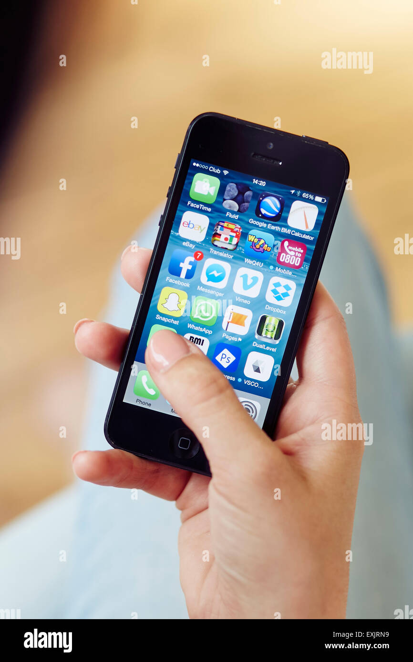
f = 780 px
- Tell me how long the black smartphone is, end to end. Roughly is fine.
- Estimated 0.12 m.
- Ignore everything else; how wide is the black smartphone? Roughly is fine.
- That'd be about 0.06 m.
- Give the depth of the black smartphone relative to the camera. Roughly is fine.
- That's 0.27 m.
